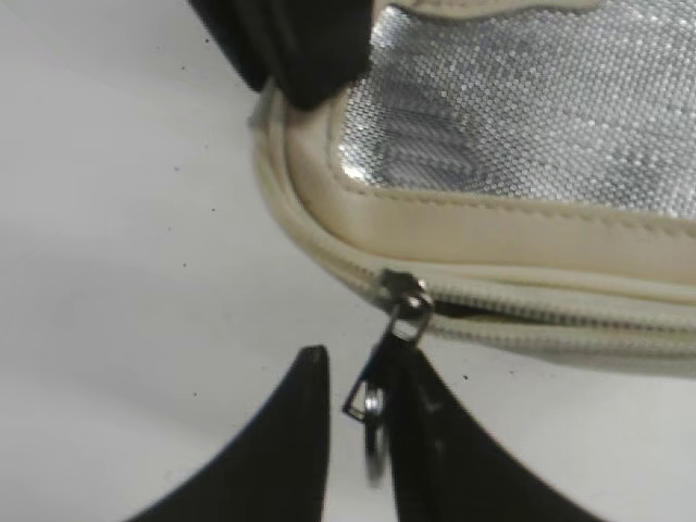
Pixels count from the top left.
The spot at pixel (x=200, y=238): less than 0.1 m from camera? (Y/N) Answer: N
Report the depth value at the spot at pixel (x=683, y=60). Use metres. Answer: approx. 0.091 m
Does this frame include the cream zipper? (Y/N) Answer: Y
